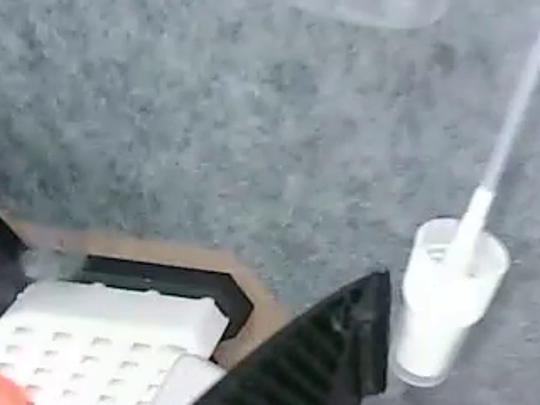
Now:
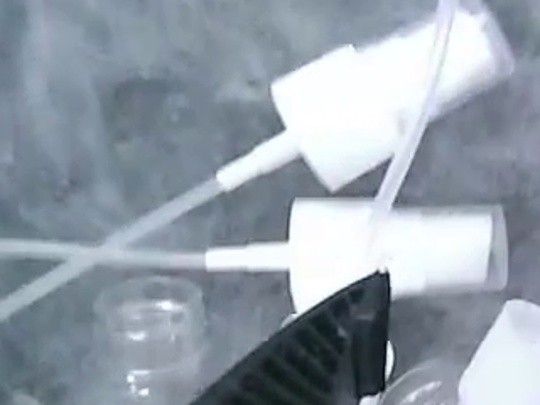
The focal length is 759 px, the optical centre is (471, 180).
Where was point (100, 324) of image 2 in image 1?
out of view
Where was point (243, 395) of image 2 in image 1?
on the gripper
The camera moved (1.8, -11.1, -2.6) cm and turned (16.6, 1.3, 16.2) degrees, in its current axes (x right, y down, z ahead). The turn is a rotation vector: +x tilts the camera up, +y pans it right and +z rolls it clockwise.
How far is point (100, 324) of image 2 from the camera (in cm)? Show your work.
In image 1: out of view, so can't triangulate
Depth ≈ 16.4 cm
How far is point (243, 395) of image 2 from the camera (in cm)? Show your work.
In image 1: it moves with the camera, so can't triangulate
Depth ≈ 10.0 cm
